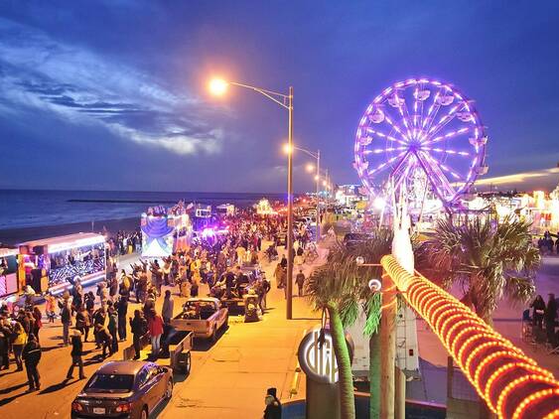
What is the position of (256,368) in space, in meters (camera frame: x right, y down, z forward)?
(-0.60, 4.17, 13.10)

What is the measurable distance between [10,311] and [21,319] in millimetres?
5338

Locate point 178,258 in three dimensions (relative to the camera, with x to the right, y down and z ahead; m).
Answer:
(-6.08, 2.95, 29.78)

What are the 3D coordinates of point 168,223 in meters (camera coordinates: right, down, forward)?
(-6.89, 0.90, 30.71)

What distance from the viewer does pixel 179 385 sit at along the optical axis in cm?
1211

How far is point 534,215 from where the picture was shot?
52.2m

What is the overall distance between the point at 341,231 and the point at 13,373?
126ft

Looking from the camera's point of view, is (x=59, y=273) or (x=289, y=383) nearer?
(x=289, y=383)

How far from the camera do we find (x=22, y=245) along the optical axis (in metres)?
22.0

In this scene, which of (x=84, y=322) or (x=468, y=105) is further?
(x=468, y=105)

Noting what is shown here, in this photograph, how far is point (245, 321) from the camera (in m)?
18.7

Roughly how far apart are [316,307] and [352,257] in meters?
1.16

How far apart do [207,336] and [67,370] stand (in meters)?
4.27

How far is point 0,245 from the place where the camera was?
21.4 metres

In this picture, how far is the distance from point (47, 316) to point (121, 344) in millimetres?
4820

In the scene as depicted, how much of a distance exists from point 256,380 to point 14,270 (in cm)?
1240

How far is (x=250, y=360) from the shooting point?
13.8 meters

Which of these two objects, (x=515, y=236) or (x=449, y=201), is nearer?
(x=515, y=236)

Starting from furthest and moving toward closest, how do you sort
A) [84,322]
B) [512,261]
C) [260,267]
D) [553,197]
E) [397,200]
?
[553,197]
[260,267]
[84,322]
[512,261]
[397,200]

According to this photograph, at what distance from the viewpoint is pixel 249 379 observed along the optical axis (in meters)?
12.3

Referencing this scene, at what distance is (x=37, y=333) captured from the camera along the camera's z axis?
14.6 metres

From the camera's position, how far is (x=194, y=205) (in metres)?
40.7

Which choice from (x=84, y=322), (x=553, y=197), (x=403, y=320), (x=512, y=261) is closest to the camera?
(x=512, y=261)
